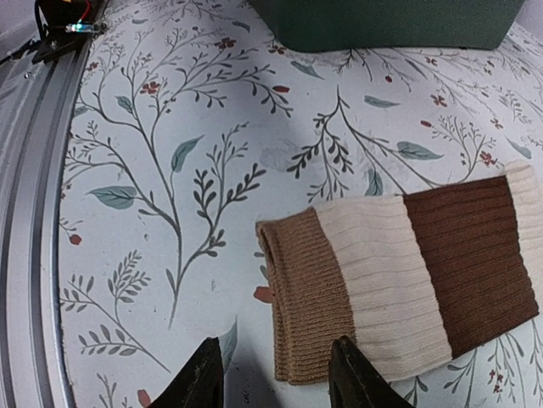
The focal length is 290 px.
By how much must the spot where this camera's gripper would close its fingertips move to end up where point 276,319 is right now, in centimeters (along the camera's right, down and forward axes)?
(0.0, -0.6, 1.6)

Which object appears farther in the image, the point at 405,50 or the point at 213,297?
the point at 405,50

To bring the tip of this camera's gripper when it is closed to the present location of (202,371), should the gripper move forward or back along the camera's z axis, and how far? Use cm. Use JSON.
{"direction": "back", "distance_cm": 2.2}

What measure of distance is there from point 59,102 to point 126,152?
11.3cm

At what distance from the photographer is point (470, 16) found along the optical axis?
0.192 metres

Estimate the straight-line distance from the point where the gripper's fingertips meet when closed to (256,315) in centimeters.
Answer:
2.1

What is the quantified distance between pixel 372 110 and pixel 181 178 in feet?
0.411

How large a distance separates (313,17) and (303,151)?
10.7 cm

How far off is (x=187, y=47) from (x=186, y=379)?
0.242 metres

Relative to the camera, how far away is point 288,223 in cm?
12.3

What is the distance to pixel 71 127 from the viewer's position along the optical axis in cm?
17.1

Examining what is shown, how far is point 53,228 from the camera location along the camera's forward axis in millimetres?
131

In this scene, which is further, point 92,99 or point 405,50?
point 405,50

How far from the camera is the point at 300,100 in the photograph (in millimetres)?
177

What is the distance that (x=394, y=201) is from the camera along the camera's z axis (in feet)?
0.432

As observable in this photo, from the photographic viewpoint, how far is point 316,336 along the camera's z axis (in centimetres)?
9.9

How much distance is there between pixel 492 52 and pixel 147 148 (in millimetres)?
377

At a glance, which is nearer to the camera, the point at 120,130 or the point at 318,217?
the point at 318,217

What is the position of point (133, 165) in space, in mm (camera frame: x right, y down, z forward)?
(-80, -21, 152)

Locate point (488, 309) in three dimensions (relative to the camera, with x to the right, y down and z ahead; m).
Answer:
(0.099, 0.050, 0.101)

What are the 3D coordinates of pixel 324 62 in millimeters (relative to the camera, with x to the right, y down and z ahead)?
(40, -106, 202)

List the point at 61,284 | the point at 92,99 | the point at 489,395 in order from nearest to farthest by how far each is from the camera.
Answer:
the point at 489,395, the point at 61,284, the point at 92,99

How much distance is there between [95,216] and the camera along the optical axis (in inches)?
5.31

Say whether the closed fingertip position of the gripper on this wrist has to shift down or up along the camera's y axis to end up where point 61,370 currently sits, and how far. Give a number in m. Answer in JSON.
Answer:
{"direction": "down", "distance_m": 0.026}

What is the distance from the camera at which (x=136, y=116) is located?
0.173 meters

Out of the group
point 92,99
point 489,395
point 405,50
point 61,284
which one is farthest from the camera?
point 405,50

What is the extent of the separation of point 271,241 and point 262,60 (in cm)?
15.0
